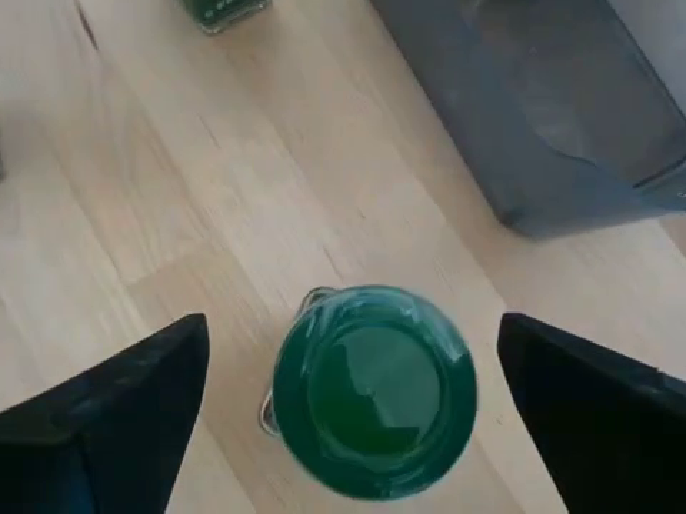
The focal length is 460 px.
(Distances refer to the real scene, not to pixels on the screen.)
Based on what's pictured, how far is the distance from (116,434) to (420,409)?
6.0cm

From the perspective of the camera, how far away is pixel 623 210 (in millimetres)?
162

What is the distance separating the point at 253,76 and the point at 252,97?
12 mm

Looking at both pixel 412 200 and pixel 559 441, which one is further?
pixel 412 200

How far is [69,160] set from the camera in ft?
0.672

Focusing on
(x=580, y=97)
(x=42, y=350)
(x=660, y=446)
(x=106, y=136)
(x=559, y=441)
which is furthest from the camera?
(x=580, y=97)

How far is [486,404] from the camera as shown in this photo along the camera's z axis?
211 millimetres

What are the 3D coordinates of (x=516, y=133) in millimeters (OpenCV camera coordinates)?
(66, -47, 181)

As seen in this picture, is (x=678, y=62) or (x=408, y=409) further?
(x=678, y=62)

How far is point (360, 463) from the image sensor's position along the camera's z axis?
0.096m

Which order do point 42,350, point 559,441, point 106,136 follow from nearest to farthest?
1. point 559,441
2. point 42,350
3. point 106,136

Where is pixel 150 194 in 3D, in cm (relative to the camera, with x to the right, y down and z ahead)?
(-8.8, -2.8, 20.7)

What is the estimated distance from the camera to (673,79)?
9.88 inches

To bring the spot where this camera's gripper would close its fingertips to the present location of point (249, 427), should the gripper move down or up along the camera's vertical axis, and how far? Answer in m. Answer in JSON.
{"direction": "down", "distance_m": 0.054}

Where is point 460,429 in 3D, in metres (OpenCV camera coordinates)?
(0.025, 0.037, 0.100)

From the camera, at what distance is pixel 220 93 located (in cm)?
22.1

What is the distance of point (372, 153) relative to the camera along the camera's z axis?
8.90 inches

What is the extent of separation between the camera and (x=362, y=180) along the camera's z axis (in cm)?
22.3

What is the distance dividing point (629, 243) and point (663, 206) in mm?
92

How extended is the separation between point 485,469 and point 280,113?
7.36 inches

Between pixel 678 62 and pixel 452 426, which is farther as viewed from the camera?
pixel 678 62

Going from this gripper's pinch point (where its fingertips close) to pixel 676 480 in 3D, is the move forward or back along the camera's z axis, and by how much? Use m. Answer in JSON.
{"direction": "back", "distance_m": 0.042}

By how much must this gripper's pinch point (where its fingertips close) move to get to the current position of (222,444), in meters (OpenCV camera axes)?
(-0.056, 0.060, 0.082)

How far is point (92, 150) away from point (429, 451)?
19.4 centimetres

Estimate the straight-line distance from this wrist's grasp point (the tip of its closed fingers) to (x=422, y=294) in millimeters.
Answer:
111

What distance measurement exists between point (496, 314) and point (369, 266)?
0.063 metres

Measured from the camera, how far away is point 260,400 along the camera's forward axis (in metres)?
0.197
